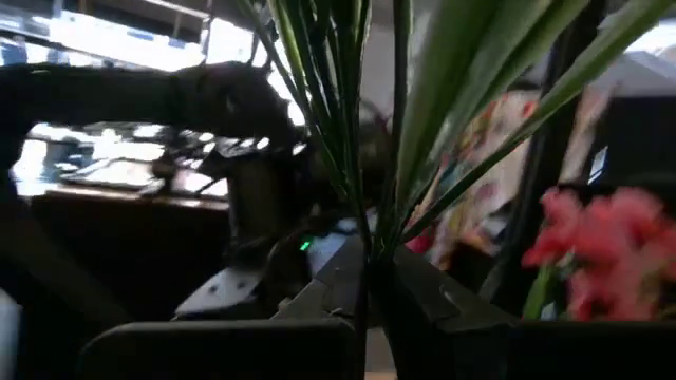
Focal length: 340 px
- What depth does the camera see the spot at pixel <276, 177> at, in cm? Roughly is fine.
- 27 cm from the camera.
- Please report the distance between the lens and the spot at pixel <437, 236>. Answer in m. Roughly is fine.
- Somewhere near 2.63 m.
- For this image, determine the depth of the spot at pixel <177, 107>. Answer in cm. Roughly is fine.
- It's roughly 26 cm from the lens.
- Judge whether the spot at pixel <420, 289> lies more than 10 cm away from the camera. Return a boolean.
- False
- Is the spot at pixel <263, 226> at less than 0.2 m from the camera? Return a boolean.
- False
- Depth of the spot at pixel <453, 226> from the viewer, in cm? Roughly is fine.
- I'd estimate 252 cm.
